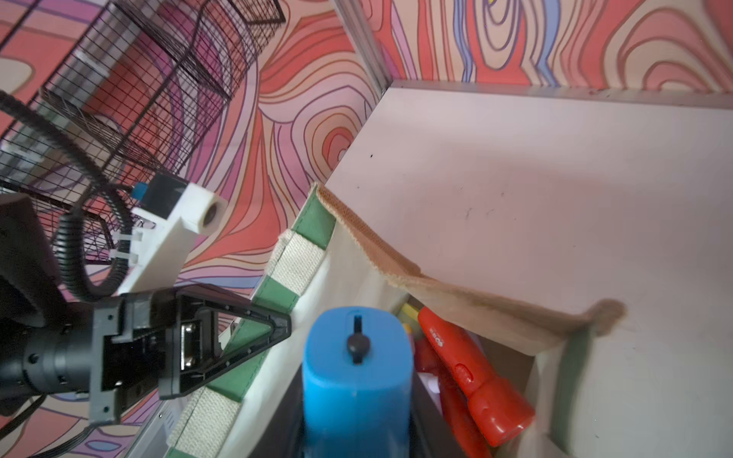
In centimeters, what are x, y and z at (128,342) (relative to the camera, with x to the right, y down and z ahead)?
(-14.7, 6.9, 16.6)

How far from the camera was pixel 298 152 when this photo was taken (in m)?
0.577

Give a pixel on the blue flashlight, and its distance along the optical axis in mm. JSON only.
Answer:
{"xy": [357, 389], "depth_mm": 63}

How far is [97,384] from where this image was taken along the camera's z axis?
0.147 meters

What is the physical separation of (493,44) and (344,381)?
0.522 metres

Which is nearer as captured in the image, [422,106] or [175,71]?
[175,71]

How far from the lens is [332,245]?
0.741 ft

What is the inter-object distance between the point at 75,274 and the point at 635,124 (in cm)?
57.9

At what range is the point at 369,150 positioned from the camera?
1.856ft

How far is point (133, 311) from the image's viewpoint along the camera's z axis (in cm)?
15.6

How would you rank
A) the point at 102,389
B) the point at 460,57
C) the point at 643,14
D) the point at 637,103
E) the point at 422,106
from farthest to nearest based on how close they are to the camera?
the point at 422,106 → the point at 460,57 → the point at 637,103 → the point at 643,14 → the point at 102,389

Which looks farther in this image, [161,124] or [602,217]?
[161,124]

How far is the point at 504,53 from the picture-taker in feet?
1.361

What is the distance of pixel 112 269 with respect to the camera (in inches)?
7.33

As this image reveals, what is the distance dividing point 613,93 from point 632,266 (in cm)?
23.8

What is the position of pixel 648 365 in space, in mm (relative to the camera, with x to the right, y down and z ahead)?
(274, 119, 239)

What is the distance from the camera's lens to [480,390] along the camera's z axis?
8.80 inches

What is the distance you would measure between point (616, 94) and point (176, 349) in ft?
1.880
